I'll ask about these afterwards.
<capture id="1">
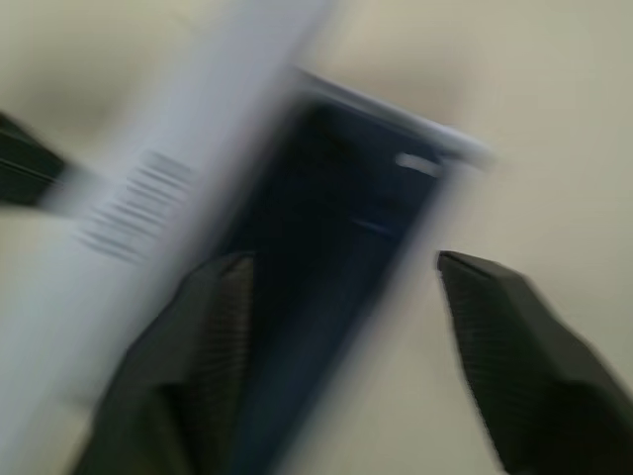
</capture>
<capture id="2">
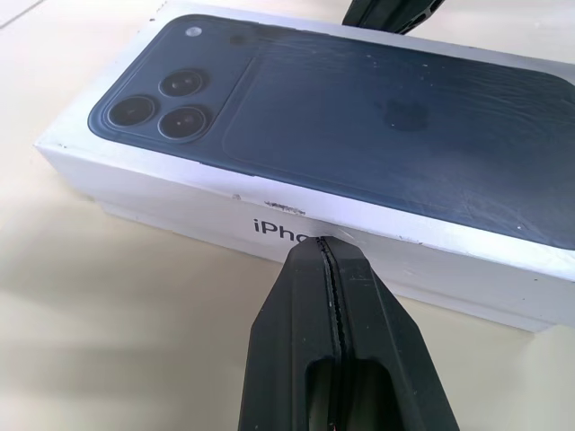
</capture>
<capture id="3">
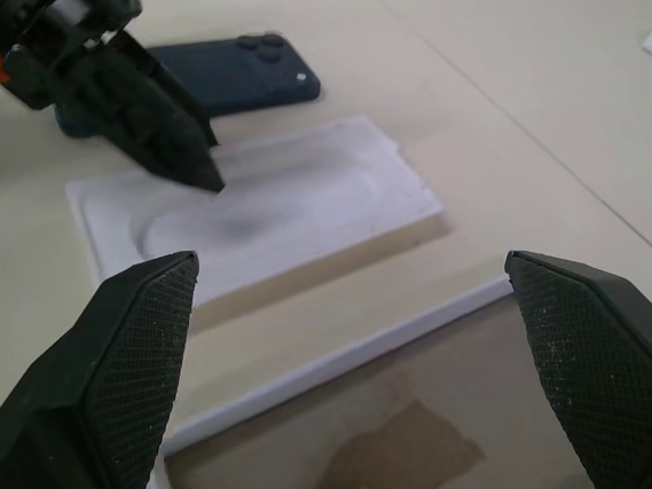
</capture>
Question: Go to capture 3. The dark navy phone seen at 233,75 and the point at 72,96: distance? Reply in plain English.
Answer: ~142 mm

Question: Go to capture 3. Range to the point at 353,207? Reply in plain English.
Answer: Around 241 mm.

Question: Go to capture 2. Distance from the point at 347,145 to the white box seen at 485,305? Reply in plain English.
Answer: I get 65 mm.

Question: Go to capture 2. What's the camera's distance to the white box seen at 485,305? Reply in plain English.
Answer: 107 mm or so.

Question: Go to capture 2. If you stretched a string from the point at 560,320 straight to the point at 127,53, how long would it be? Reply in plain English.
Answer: Looks like 168 mm.

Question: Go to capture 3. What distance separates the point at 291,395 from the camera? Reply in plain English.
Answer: Its depth is about 175 mm.

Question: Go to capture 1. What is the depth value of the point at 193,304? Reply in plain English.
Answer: I'd estimate 68 mm.

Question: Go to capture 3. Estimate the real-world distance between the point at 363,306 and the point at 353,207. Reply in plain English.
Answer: 58 mm

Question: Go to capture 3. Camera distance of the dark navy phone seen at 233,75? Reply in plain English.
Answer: Somewhere near 287 mm.

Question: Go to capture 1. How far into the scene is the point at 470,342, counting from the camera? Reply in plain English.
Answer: Its depth is about 83 mm.

